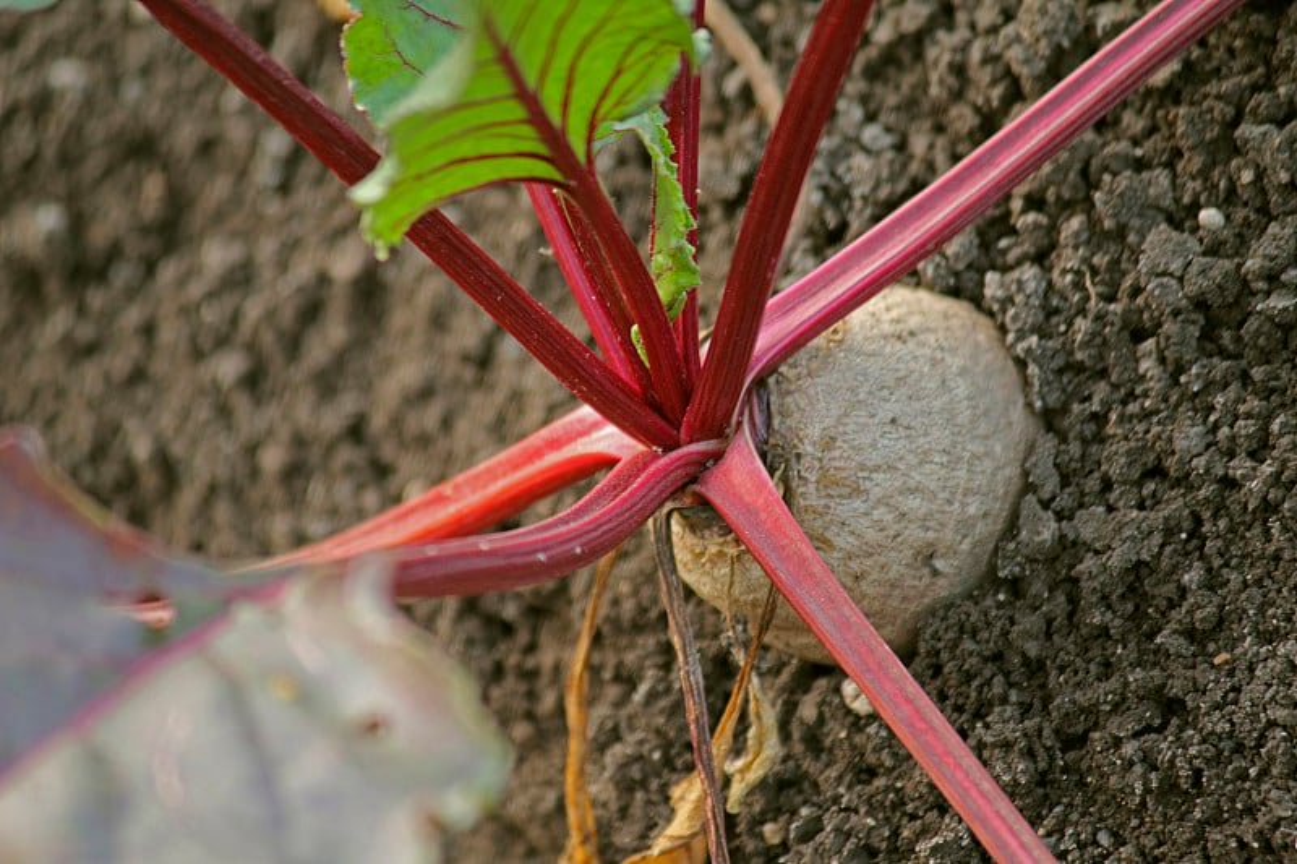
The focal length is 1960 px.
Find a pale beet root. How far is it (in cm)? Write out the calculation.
Pixel: (882, 466)
Edge pixels: (769, 641), (989, 320)
Apparent size = √((989 - 769)² + (641 - 320)²) = 389 px
Actual size ≈ 7.8 cm
Depth = focal length × actual size / apparent size = 1960 × 7.8 / 389 = 39.3 cm
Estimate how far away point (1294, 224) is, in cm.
38.1
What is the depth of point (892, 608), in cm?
39.2
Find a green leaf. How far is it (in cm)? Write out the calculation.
Pixel: (667, 213)
Edge pixels: (649, 109), (675, 318)
Apparent size = √((675 - 649)² + (318 - 109)²) = 211 px
Actual size ≈ 3.8 cm
Depth = focal length × actual size / apparent size = 1960 × 3.8 / 211 = 35.3 cm
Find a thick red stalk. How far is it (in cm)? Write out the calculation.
Pixel: (861, 650)
Edge pixels: (719, 462), (1023, 861)
Apparent size = √((1023 - 719)² + (861 - 462)²) = 502 px
Actual size ≈ 8.7 cm
Depth = focal length × actual size / apparent size = 1960 × 8.7 / 502 = 34.0 cm
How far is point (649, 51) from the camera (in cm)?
31.5
